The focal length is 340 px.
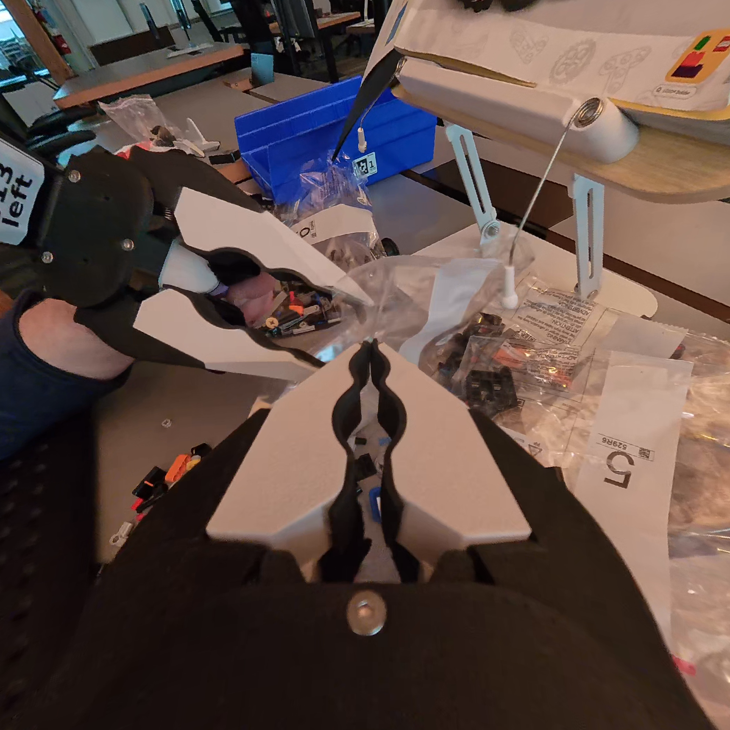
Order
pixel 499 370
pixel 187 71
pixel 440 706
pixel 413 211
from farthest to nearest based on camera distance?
1. pixel 187 71
2. pixel 413 211
3. pixel 499 370
4. pixel 440 706

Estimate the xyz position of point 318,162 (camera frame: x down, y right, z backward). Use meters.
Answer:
(-0.287, -0.066, -0.497)

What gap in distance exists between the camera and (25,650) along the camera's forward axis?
0.192 metres

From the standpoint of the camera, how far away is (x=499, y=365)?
0.826 feet

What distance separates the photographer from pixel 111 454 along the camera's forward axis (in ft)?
0.999

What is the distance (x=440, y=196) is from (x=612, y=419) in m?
0.417

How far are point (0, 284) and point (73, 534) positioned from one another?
10.209 feet

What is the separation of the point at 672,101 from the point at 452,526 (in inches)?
7.17

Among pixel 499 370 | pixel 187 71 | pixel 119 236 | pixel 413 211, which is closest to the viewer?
pixel 119 236

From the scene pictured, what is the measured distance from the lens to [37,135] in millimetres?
1300

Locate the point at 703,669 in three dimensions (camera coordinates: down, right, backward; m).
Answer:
(0.127, 0.141, -0.136)

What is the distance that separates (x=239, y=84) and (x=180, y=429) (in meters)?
1.536

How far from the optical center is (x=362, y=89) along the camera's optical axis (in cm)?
40.0

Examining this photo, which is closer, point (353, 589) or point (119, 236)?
point (353, 589)

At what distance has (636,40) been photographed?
150mm

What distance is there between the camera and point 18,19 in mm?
3148

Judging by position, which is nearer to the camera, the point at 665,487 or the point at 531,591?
the point at 531,591

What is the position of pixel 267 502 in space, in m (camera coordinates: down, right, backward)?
(0.028, -0.020, -0.068)

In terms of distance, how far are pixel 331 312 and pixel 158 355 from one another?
0.698 ft

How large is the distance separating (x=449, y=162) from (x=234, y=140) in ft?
1.762

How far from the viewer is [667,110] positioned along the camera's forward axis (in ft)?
0.443

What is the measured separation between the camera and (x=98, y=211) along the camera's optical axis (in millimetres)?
163

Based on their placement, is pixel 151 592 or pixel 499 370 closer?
pixel 151 592
